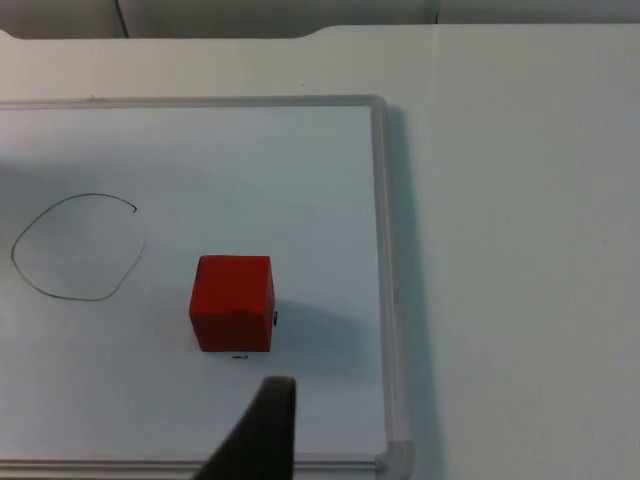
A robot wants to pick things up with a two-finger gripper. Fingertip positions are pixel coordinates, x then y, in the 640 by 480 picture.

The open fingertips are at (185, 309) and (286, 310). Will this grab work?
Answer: Yes

